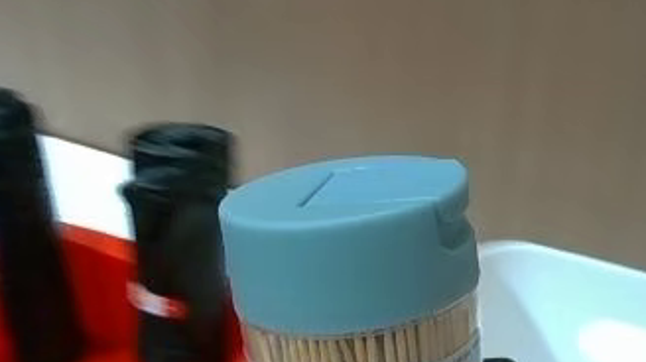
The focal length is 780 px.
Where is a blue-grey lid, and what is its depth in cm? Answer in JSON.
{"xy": [351, 244], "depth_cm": 12.2}
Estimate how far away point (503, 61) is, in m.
0.454
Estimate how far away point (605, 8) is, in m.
0.414
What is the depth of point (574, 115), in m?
0.451
